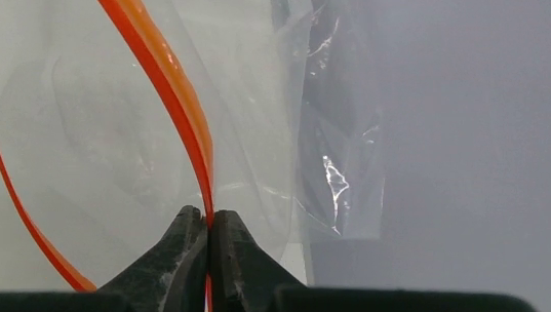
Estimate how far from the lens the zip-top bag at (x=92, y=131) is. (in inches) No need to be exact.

9 inches

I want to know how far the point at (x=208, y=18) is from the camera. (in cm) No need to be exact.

27 centimeters

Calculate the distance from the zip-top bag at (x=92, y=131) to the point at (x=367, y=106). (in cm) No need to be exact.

18 centimeters

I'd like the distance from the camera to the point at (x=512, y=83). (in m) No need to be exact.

0.25 meters

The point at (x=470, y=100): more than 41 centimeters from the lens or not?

No

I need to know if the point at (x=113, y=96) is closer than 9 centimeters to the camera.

No

